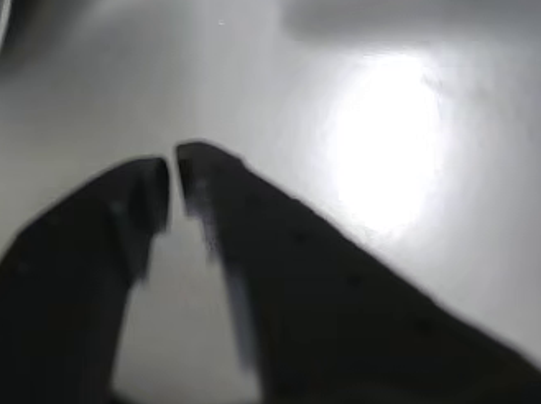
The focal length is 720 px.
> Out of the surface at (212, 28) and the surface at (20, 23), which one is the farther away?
The surface at (20, 23).
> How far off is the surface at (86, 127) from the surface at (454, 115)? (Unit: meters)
0.101 metres.
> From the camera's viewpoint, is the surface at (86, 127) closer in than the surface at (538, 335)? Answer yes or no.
No.
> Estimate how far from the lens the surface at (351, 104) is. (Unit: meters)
0.141 metres.
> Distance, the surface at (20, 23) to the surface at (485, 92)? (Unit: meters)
0.118 metres.
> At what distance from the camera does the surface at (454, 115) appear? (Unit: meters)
0.131 metres.
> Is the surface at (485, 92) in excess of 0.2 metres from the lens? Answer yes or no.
No.
